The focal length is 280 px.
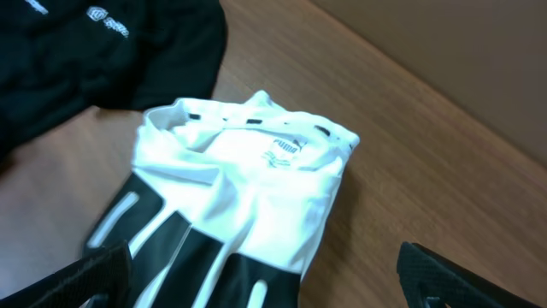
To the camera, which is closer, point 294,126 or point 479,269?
point 294,126

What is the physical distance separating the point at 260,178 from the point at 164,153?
74 millimetres

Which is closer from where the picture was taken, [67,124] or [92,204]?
[92,204]

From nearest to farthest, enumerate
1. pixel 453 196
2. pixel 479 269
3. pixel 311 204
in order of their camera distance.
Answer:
pixel 311 204 → pixel 479 269 → pixel 453 196

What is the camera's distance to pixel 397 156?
28.5 centimetres

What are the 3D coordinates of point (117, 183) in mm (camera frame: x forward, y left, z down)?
(256, 142, 28)

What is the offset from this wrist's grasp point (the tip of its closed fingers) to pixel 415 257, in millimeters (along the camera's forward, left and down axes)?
(-9, -45, -3)

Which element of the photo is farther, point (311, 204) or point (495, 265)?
point (495, 265)

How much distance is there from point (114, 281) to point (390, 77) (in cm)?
34.8

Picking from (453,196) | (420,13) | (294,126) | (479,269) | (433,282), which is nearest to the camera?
(433,282)

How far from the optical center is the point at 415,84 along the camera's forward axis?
33.6 cm

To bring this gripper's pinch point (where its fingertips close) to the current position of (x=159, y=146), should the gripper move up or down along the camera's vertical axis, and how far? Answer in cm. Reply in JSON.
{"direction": "up", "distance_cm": 4.0}

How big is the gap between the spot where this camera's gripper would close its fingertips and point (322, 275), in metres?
0.152

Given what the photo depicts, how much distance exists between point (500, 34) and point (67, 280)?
13.56 inches

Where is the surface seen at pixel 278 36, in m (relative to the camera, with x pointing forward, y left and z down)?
(0.368, -0.010, -0.155)

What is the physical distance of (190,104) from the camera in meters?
0.240

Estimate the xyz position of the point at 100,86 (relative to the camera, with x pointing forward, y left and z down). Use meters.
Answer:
(0.273, 0.169, -0.066)

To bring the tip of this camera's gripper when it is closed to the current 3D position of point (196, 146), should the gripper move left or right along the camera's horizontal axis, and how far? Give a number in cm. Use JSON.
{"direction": "left", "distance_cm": 6.0}

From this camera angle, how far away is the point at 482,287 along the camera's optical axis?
6.3 cm

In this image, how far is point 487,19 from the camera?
25.0 centimetres

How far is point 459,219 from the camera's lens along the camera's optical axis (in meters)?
0.255

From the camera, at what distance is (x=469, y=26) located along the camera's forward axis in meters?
0.265

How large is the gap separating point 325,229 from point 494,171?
19.2 centimetres

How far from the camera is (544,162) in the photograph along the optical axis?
286 mm

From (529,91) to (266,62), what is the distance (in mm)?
268

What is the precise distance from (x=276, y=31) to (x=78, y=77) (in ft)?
0.799

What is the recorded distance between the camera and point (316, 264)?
0.230m
